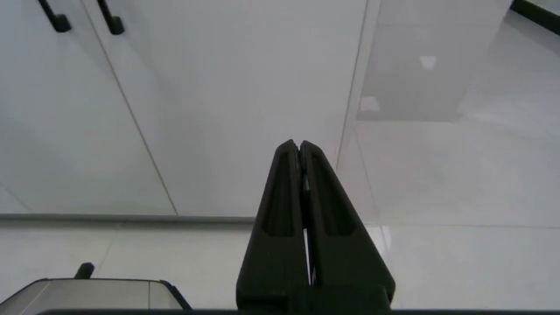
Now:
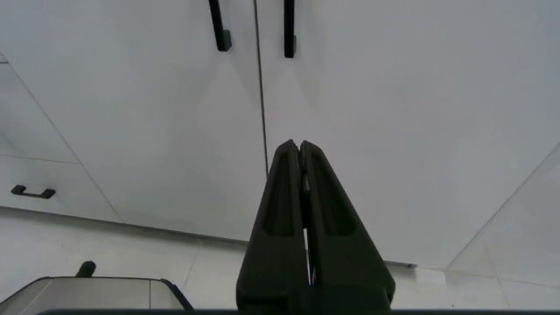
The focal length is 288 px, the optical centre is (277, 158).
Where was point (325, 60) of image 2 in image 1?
[149, 35]
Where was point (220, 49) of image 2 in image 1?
[58, 30]
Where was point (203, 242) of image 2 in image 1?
[121, 225]
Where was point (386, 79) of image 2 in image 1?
[203, 47]
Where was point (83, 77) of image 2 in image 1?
out of view
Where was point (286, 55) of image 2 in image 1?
[113, 32]
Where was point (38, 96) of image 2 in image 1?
out of view
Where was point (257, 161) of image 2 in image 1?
[133, 133]
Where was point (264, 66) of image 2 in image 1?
[103, 44]
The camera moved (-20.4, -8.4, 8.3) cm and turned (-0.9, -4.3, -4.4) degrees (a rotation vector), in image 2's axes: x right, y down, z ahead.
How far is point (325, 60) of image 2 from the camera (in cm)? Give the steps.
Same point in image 1: (149, 35)
Lens distortion: small
Without the rotation = (149, 35) rotated by (0.9, 4.3, 4.4) degrees = (183, 25)
Shift in x = 183 - 325 = -142 px
Pixels from centre = 183 - 277 = -94 px
Depth = (focal length · move right - pixels from centre · move ahead) / shift = (288 · (-20.4) - (-94) · 8.3) / (-142) = (-5875.2 - (-780.2)) / (-142) = -5095 / (-142) = 35.9 cm
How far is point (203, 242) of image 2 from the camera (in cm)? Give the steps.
Same point in image 1: (121, 225)
Lens distortion: small
Without the rotation = (121, 225) rotated by (0.9, 4.3, 4.4) degrees = (144, 207)
Shift in x = 144 - 203 = -59 px
Pixels from centre = 144 - 277 = -133 px
Depth = (focal length · move right - pixels from centre · move ahead) / shift = (288 · (-20.4) - (-133) · 8.3) / (-59) = (-5875.2 - (-1103.9)) / (-59) = -4771.3 / (-59) = 80.9 cm
